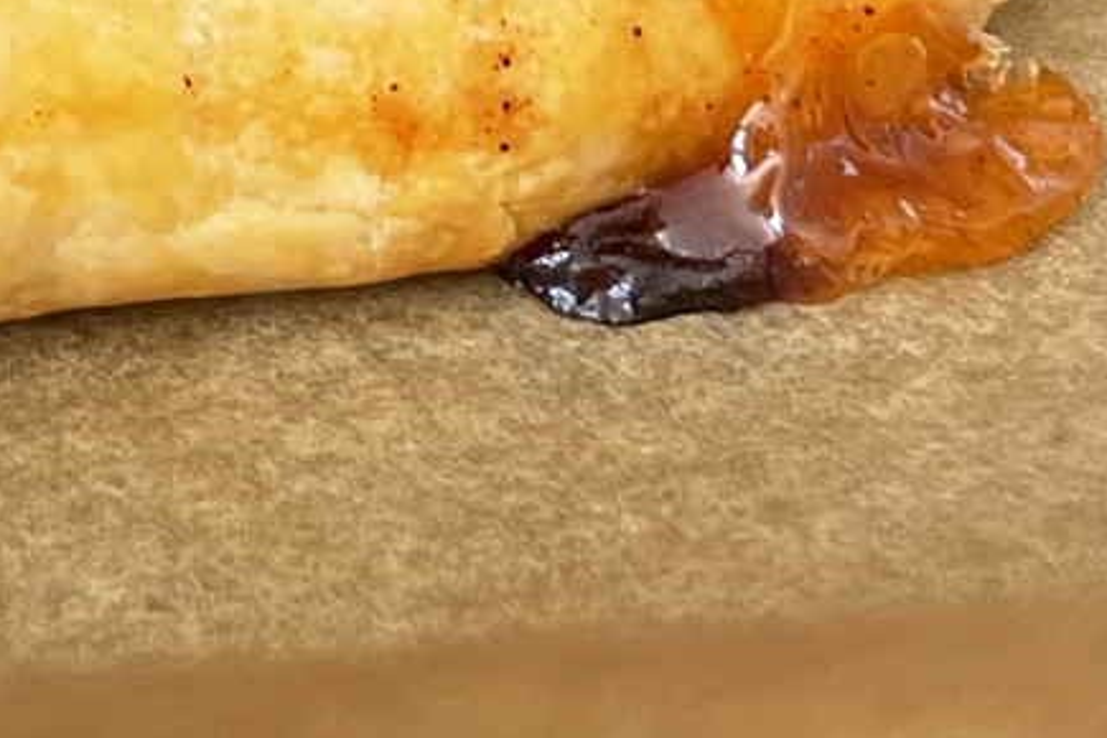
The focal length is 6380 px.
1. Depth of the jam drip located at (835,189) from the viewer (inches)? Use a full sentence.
In camera coordinates, the jam drip located at (835,189) has a depth of 9.7 inches.
